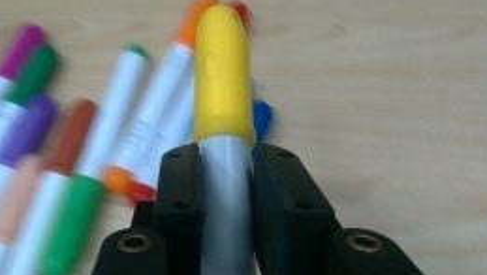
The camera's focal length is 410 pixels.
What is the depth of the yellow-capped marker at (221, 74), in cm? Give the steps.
Actual size ≈ 1.6 cm
Edges: (196, 74), (249, 74)
Size in the image = 249 - 196 = 53 px
Distance = focal length · actual size / size in the image = 410 · 1.6 / 53 = 12.4 cm
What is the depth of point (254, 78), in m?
0.23
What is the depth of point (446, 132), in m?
0.19
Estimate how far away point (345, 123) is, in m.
0.20
